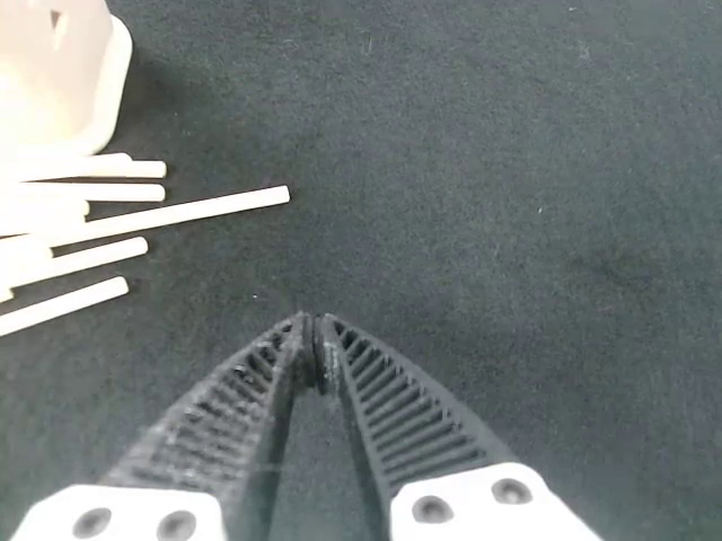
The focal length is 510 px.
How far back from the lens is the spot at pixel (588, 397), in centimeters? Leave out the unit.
17.6

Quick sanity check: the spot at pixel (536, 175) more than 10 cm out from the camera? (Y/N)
Y.

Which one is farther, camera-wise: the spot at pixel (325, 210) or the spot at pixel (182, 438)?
spot at pixel (325, 210)

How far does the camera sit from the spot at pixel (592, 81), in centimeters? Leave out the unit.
22.7

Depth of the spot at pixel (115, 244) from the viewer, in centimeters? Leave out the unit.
17.6

